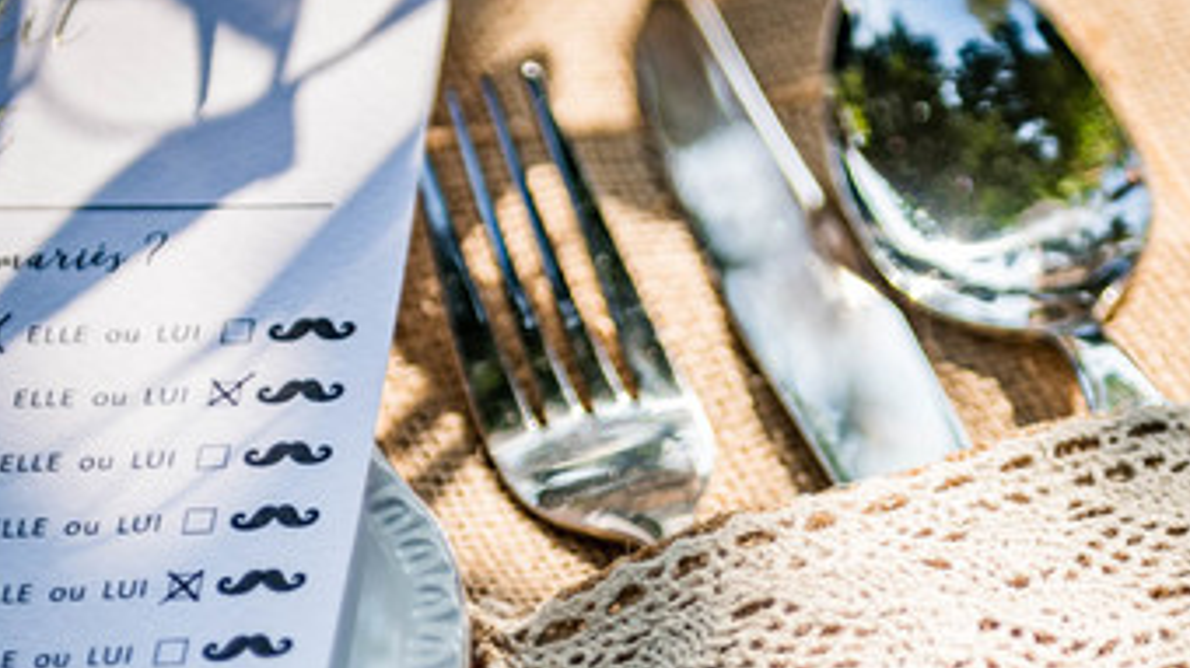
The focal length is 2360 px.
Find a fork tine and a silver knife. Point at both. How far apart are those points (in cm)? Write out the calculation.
Fork tine: pixel (603, 250), depth ≈ 28.5 cm
Silver knife: pixel (782, 257), depth ≈ 28.8 cm
Gap in the image plane ≈ 2.2 cm
Depth gap = 28.8 - 28.5 = 0.3 cm
Distance = sqrt(gap in the image plane^2 + depth gap^2) = sqrt(2.2^2 + 0.3^2) = 2.2 cm
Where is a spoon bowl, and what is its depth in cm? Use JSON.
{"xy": [985, 155], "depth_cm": 29.3}
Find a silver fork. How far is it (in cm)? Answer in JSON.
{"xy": [544, 407], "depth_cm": 27.0}
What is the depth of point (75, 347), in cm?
24.6
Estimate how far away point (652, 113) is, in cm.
30.4
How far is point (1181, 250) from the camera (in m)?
0.29
